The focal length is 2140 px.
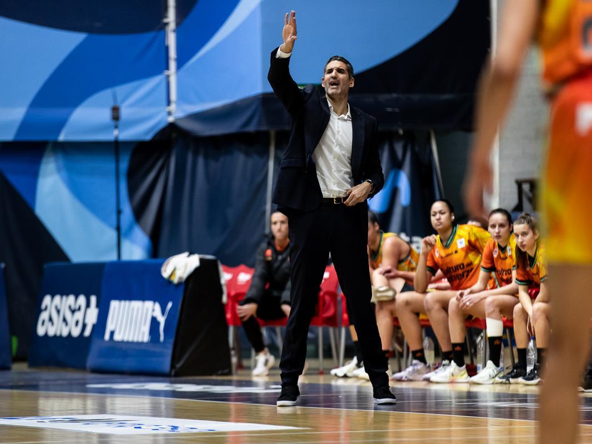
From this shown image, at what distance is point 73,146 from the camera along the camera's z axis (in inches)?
1094

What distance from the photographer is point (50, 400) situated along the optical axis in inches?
529

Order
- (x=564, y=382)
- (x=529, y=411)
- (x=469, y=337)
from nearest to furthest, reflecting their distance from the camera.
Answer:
(x=564, y=382), (x=529, y=411), (x=469, y=337)

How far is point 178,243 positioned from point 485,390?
13.3 meters

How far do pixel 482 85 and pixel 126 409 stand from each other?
25.7 ft

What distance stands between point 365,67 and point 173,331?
778 centimetres

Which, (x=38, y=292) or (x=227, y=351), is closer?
(x=227, y=351)

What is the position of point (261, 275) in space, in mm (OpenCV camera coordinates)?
(-335, 516, 20828)

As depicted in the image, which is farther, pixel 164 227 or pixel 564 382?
pixel 164 227

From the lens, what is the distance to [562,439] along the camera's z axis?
4247 mm

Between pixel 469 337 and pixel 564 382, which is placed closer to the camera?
pixel 564 382

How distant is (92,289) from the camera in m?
21.6

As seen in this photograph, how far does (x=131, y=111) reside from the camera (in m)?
27.4

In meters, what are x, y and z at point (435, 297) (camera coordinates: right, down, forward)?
(1.16, 0.63, 17.78)

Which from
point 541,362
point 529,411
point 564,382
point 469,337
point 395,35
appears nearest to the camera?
point 564,382

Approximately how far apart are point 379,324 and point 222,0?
9.39 metres

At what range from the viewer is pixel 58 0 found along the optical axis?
2775cm

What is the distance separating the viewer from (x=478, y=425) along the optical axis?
9.56 metres

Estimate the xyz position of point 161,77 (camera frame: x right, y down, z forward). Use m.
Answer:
(-1.74, -1.87, 27.78)

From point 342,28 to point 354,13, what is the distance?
0.88ft

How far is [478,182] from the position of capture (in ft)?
13.4

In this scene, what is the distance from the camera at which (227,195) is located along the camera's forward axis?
27.4 m

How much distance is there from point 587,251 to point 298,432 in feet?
16.1
